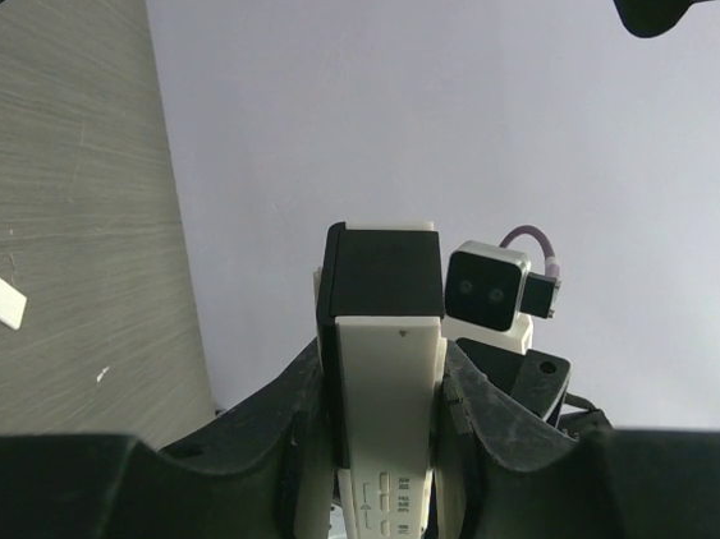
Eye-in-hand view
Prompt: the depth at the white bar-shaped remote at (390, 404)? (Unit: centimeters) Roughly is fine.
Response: Looks like 11cm.

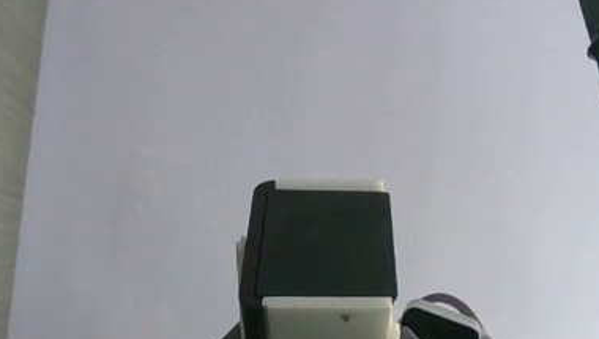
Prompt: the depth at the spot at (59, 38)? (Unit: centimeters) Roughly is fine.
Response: Looks like 87cm.

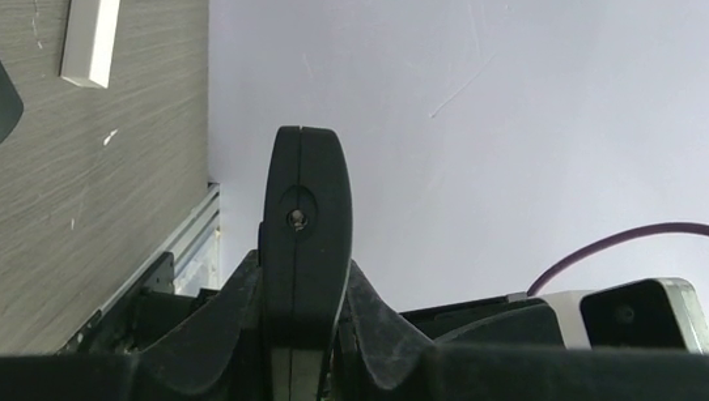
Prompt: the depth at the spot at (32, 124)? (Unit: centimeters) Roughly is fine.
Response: Looks like 37cm.

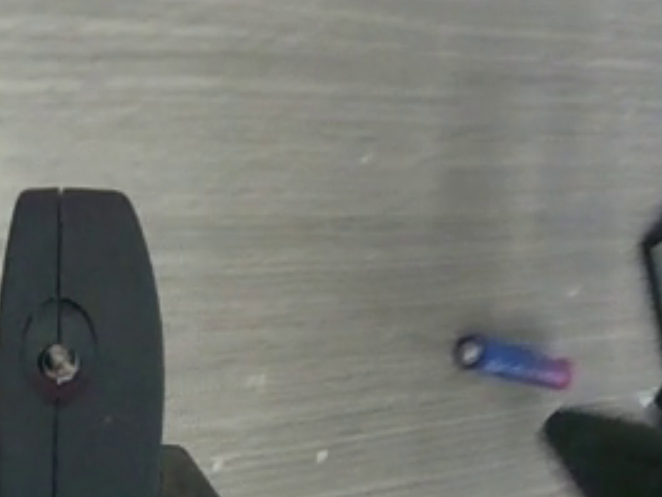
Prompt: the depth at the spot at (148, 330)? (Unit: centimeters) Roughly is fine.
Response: Looks like 9cm.

